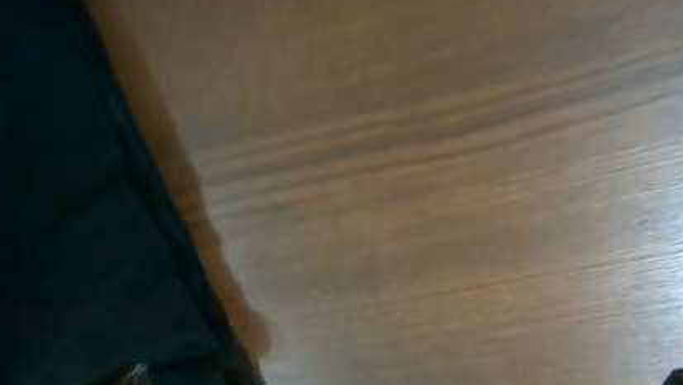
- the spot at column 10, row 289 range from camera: 34 centimeters
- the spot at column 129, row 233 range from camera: 31 centimeters
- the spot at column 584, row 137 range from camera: 23 centimeters
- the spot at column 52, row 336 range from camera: 35 centimeters
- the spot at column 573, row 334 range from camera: 27 centimeters
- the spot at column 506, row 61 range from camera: 22 centimeters
